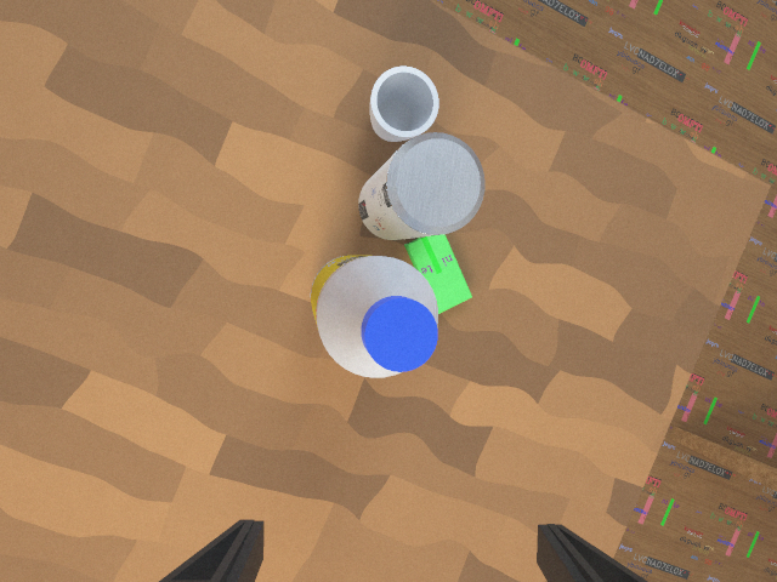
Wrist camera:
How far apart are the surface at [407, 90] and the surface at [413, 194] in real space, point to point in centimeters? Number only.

14.1

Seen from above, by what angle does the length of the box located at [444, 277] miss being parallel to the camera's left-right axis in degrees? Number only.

65

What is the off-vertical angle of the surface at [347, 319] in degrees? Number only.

26

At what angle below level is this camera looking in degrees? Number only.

79

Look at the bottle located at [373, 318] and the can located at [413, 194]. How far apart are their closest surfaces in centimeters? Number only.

1.8

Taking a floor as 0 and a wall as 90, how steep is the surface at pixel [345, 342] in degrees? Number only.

64

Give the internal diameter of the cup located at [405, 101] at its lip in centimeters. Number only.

3.8

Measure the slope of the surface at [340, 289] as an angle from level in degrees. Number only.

65

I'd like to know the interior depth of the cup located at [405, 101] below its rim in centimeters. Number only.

4.2

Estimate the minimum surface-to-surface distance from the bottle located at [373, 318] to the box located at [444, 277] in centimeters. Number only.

2.2

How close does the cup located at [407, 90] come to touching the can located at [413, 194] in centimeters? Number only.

1.5

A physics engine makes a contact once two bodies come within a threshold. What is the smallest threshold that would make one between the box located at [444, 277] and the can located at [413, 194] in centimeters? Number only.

0.4

